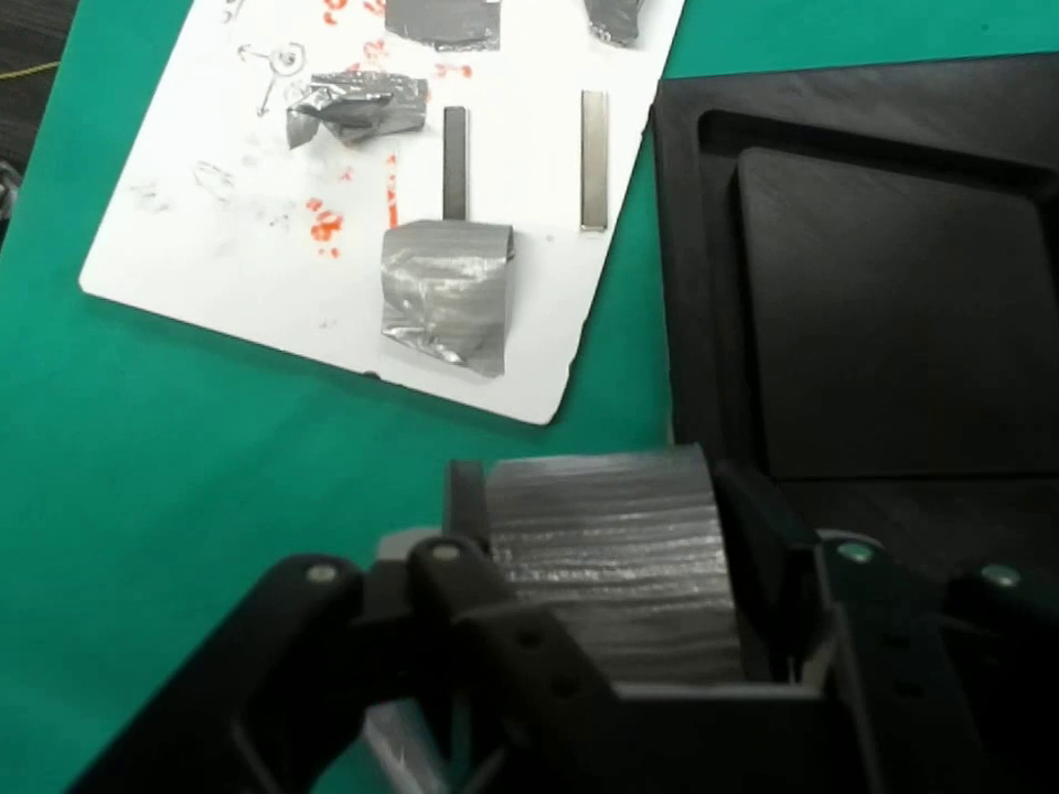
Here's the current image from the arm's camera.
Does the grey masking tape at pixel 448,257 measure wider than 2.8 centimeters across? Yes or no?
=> yes
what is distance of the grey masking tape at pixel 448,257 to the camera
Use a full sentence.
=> The estimated depth of the grey masking tape at pixel 448,257 from the camera is 30.1 centimeters.
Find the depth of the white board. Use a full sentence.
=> The scene depth at the white board is 32.9 centimeters.
